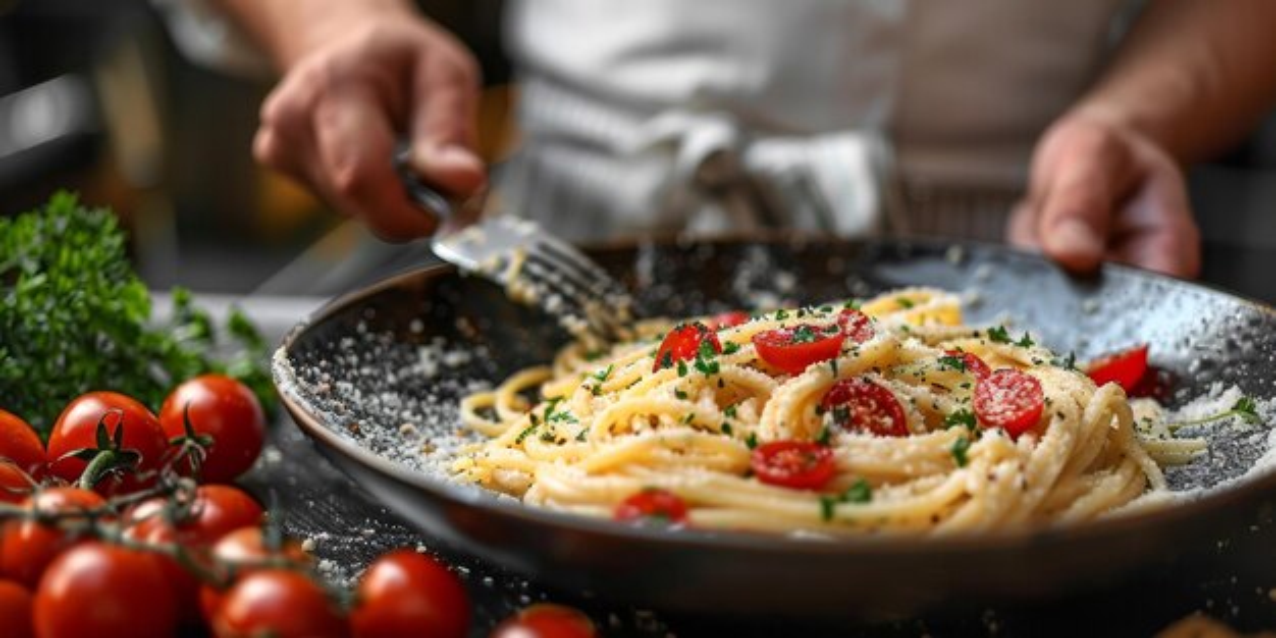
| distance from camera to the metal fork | 26.2 inches. |
